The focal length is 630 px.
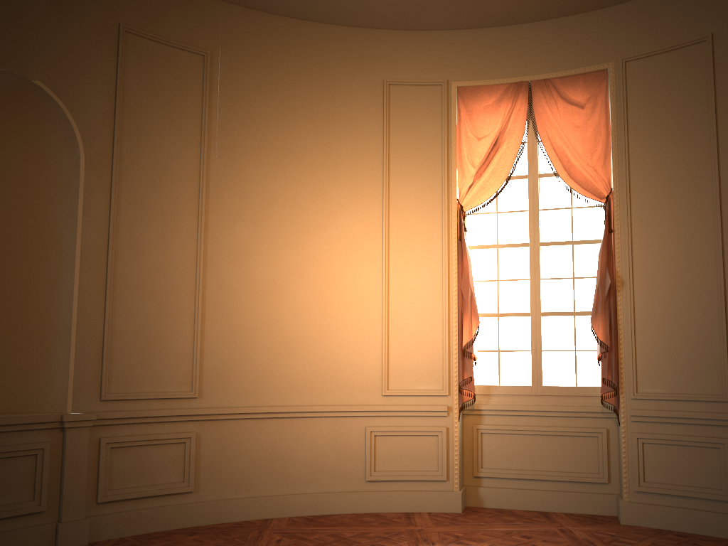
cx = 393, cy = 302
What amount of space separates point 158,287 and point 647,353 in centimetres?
382

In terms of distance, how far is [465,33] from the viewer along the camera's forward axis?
5715 millimetres

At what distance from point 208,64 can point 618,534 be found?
15.9ft

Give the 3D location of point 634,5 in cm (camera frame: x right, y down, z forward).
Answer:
(201, -247, 525)

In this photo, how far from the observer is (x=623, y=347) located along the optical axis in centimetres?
505

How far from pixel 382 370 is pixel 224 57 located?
2.94m

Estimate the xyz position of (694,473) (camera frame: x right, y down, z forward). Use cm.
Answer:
(224, 128, 470)

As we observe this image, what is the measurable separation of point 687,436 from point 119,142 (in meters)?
4.77

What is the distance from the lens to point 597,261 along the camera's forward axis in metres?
5.44

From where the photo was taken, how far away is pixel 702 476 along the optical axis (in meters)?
4.66

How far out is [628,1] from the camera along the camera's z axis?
5276 mm

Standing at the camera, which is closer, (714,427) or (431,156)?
(714,427)

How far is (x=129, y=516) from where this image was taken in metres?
4.52

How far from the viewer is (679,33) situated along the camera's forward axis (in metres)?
5.02

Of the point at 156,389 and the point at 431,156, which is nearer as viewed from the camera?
the point at 156,389

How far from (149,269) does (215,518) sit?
1.98 meters

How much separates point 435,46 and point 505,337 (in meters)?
2.71

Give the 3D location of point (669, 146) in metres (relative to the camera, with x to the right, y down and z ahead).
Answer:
(2.19, -1.24, 5.00)

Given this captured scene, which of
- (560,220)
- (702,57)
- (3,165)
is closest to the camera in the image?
(3,165)

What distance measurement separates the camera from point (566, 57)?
5465 millimetres

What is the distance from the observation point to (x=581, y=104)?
537 centimetres

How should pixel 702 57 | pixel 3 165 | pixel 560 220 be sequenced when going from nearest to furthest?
1. pixel 3 165
2. pixel 702 57
3. pixel 560 220

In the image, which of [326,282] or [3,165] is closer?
[3,165]
